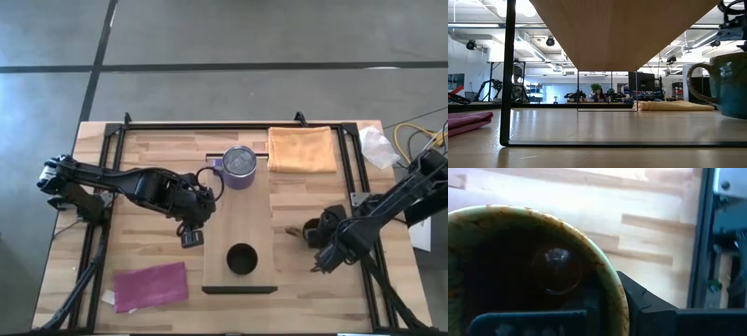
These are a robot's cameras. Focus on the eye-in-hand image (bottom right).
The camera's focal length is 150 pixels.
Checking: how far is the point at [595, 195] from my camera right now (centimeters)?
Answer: Maybe 18.3 centimeters.
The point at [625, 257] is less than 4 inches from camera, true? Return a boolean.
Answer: False
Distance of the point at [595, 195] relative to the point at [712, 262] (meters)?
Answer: 0.156 meters or so.
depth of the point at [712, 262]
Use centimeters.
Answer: 17.0 centimeters or so.
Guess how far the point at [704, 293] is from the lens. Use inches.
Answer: 6.6 inches, roughly.
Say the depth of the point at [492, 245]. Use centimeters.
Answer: Somewhere near 10.3 centimeters.
